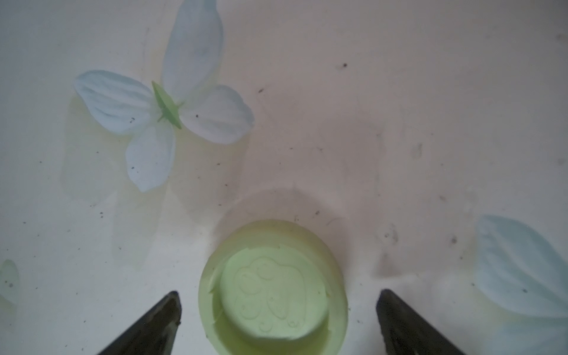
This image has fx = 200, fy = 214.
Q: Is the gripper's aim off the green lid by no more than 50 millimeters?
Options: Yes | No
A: Yes
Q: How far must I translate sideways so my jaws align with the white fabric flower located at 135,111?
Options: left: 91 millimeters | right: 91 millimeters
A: left: 91 millimeters
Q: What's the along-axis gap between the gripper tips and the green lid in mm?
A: 15 millimeters
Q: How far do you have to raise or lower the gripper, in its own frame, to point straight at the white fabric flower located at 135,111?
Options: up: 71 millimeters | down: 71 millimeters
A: up: 71 millimeters
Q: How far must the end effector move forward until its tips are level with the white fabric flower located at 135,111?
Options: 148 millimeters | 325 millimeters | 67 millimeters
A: 67 millimeters
